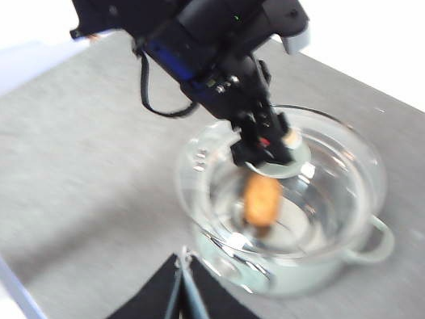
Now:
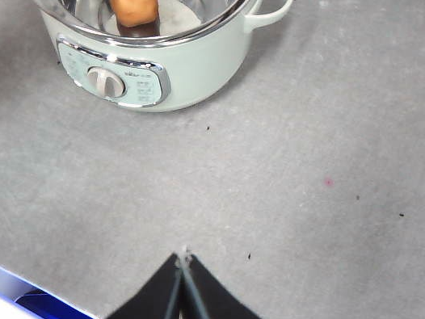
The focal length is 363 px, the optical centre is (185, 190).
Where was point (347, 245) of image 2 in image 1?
out of view
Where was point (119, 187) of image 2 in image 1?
out of view
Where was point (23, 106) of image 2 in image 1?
[155, 254]
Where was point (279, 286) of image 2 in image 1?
out of view
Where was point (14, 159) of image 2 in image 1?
hidden
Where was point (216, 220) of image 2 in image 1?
out of view
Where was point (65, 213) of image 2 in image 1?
out of view
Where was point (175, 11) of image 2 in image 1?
[288, 212]
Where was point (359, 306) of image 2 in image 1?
out of view
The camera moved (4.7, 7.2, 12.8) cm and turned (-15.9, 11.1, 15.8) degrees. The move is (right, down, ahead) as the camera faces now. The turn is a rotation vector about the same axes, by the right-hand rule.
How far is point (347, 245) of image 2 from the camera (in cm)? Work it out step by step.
Same point in image 1: out of view, so can't triangulate
Depth by eye: about 41.6 cm
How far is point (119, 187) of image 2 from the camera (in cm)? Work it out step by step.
Same point in image 1: out of view, so can't triangulate
Depth by eye: about 43.3 cm
